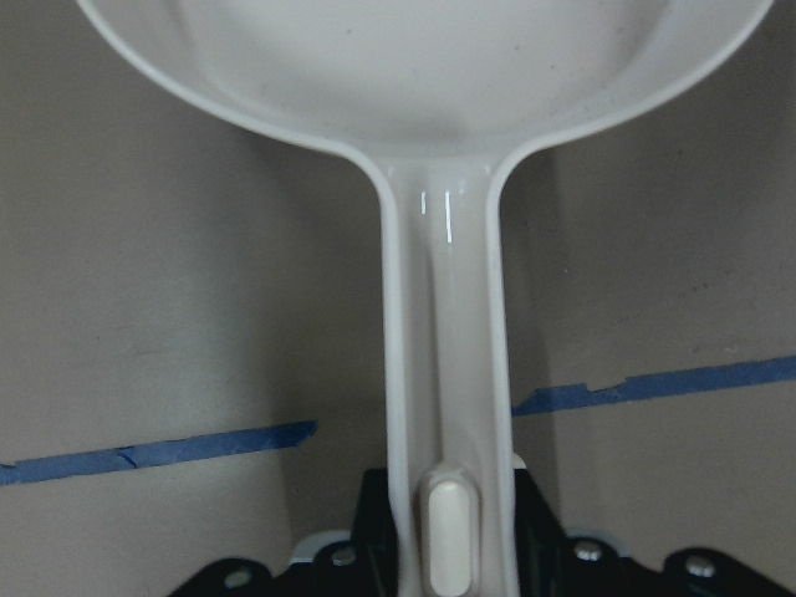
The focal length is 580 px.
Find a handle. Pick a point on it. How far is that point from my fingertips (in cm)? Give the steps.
Where the fingertips would meet: at (446, 507), depth ≈ 16.0 cm
Handle: at (449, 404), depth ≈ 16.2 cm
Forward = object depth - fingertip depth = 16.2 - 16.0 = 0.2 cm
Right of the fingertips ≈ 0.1 cm
Down from the fingertips ≈ -2.8 cm
Total distance = √(forward² + right² + down²) = √(0.2² + 0.1² + (-2.8)²) = 2.8 cm
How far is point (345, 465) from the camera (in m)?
0.240
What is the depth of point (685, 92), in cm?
21.8
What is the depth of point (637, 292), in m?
0.228
